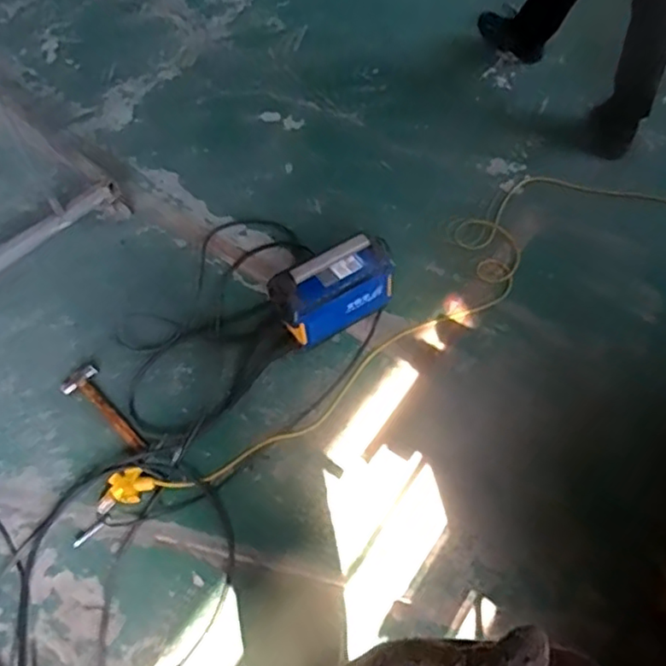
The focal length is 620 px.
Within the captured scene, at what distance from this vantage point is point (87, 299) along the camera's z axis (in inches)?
75.99

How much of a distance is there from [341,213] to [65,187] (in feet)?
3.006

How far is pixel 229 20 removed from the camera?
8.629ft

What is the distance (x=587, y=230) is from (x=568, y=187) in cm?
18.6

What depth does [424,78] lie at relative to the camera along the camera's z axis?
2411 mm

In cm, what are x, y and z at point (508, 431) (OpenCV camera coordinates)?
(45.9, 25.8, 161.3)

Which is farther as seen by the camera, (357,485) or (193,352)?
(193,352)

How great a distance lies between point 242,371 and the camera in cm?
171.0

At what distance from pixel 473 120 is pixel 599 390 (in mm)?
1157

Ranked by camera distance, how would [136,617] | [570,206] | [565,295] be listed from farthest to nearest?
[570,206]
[565,295]
[136,617]

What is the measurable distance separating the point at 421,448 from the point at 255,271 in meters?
0.724

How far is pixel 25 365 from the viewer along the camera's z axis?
1.771m

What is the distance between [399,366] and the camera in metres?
1.708

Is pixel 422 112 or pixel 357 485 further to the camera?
pixel 422 112

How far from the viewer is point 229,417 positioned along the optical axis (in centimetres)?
163.1

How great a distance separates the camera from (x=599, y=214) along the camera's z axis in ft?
6.463

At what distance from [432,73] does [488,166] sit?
0.582 meters

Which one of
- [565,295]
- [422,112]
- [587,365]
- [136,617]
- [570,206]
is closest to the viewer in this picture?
[136,617]

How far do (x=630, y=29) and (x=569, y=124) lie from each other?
0.332 metres

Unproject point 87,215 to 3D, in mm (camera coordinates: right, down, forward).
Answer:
(-768, -367, 1930)

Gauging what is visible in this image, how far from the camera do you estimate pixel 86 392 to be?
65.61 inches

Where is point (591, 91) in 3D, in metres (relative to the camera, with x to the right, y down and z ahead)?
(0.916, -0.855, 2.189)

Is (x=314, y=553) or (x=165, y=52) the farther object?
(x=165, y=52)
